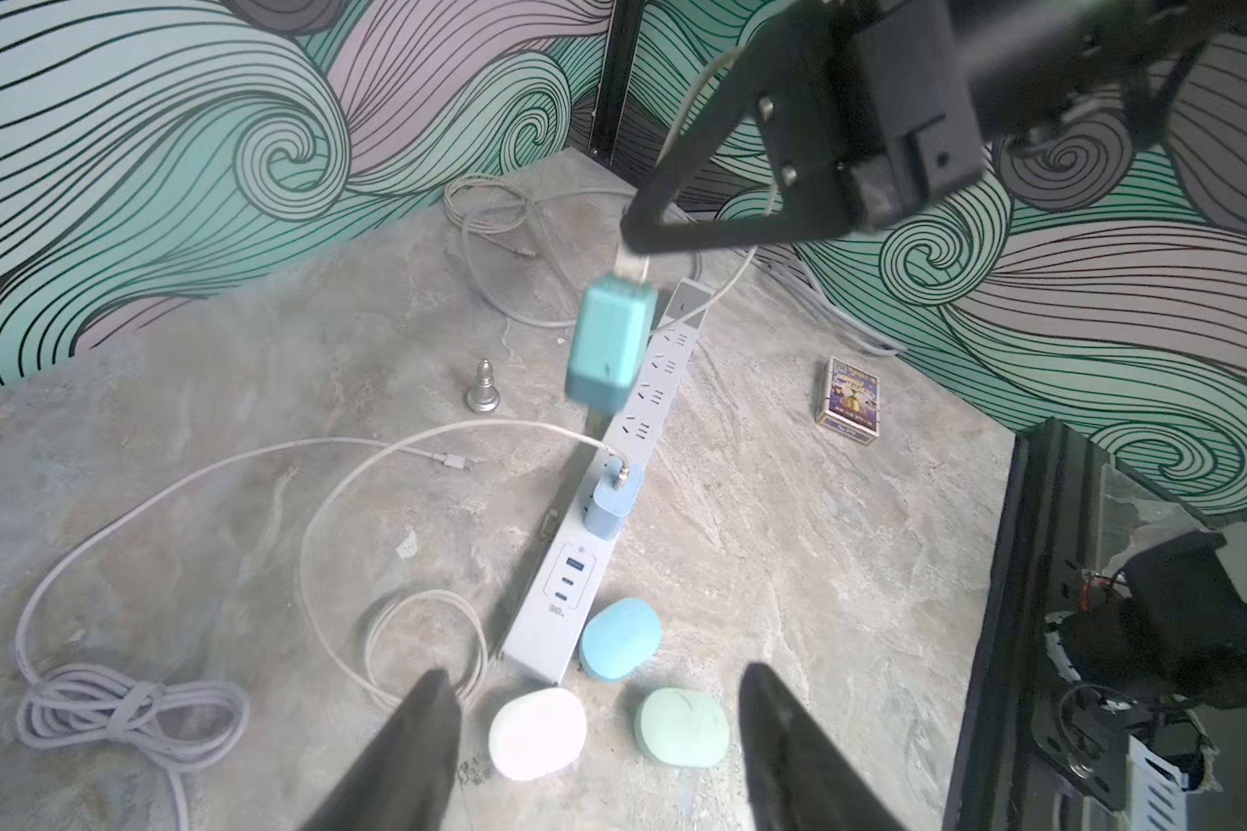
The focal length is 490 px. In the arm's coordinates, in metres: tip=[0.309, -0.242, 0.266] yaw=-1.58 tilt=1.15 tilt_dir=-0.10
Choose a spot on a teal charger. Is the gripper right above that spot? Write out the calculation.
Teal charger: at (612, 324)
Where the gripper would land: (519, 773)
Error right in the picture: about 0.009 m
Error up in the picture: about 0.113 m
Picture right, in the arm's axes = (cos(yaw), sin(yaw)) = (cos(-1.58), sin(-1.58)) = (-0.009, -1.000)
Picture up, in the arm's axes = (-sin(yaw), cos(yaw)) = (1.000, -0.009)
Move = error right * picture right + error up * picture up = 0.009 * (-0.009, -1.000) + 0.113 * (1.000, -0.009) = (0.113, -0.010) m
Target = tip + move = (0.309, -0.242) + (0.113, -0.010) = (0.422, -0.252) m
Distance to move = sqrt(0.113^2 + (-0.010)^2) = 0.113 m
Lined up (within 0.02 m)? 0.113 >= 0.02, so no
